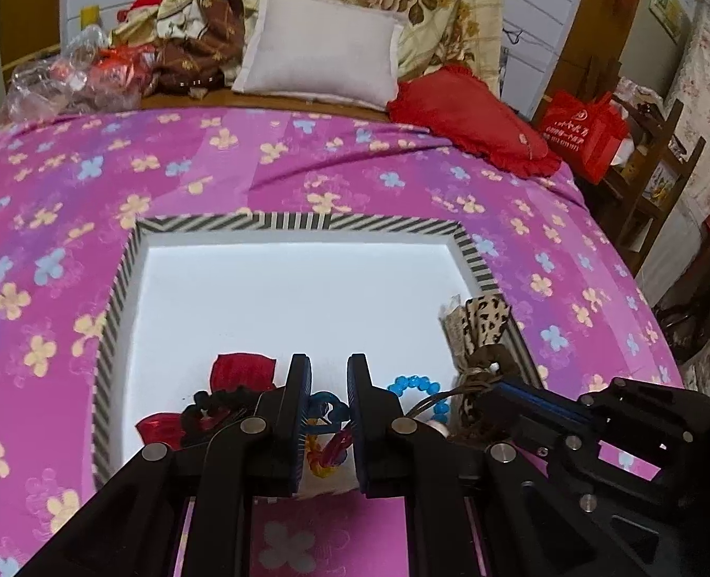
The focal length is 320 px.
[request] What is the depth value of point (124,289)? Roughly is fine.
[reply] It's roughly 20 centimetres from the lens.
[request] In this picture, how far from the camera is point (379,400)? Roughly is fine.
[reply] I'd say 9 centimetres.
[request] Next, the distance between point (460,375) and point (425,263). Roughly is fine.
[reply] About 13 centimetres.
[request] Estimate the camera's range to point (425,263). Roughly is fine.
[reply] That's 33 centimetres.
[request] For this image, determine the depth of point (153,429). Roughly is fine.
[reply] Close to 16 centimetres.
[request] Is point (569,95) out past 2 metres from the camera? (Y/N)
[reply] N
